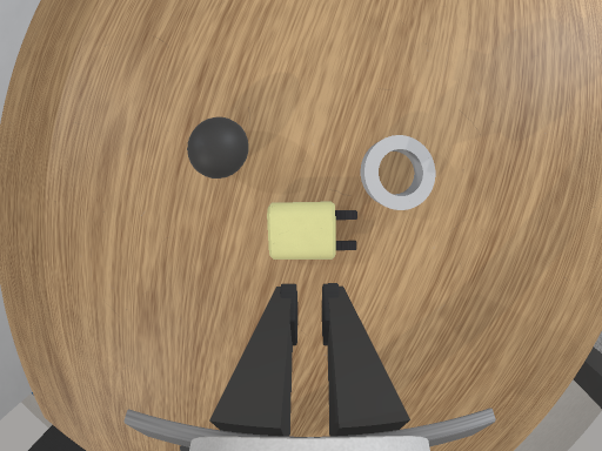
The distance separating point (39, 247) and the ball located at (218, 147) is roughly 0.30 metres.
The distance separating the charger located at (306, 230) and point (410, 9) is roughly 0.20 metres.
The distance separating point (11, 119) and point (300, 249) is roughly 0.44 metres.
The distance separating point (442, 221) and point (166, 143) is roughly 0.23 metres.
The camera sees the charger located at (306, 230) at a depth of 0.18 metres.
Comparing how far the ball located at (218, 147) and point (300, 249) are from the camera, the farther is point (300, 249).
